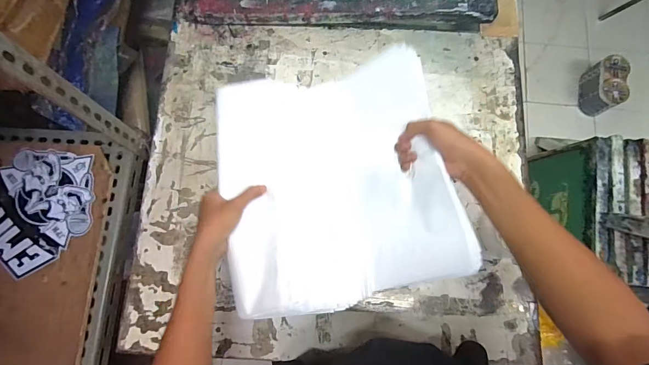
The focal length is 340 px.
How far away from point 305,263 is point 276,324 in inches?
6.99

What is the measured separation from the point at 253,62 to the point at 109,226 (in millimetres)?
405

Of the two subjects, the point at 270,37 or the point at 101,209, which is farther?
the point at 270,37

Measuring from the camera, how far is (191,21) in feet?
2.355

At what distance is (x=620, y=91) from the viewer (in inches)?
56.79

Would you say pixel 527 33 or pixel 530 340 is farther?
pixel 527 33

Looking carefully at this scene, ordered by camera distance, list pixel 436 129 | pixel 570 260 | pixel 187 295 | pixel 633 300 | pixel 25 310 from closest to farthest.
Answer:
1. pixel 633 300
2. pixel 570 260
3. pixel 187 295
4. pixel 436 129
5. pixel 25 310

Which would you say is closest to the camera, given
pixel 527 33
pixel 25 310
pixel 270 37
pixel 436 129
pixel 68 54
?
pixel 436 129

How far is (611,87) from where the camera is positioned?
1450 mm

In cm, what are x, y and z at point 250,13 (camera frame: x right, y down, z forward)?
(-14.5, -33.3, 67.9)

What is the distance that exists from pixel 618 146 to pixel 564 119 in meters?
0.627

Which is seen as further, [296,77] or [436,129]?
[296,77]

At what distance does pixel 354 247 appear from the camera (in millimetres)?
507

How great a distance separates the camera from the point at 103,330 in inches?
22.44

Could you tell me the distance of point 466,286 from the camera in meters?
0.609

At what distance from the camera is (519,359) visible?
0.581 m

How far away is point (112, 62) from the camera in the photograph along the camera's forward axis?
89.3cm

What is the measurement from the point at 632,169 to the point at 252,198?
108.3 centimetres

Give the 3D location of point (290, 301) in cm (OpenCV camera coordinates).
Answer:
(-4.5, 15.5, 45.0)

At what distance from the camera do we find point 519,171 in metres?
0.655

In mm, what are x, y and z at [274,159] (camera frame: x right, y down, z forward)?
(-81, -37, 556)

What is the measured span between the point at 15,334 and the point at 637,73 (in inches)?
84.44

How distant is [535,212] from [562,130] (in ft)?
4.642
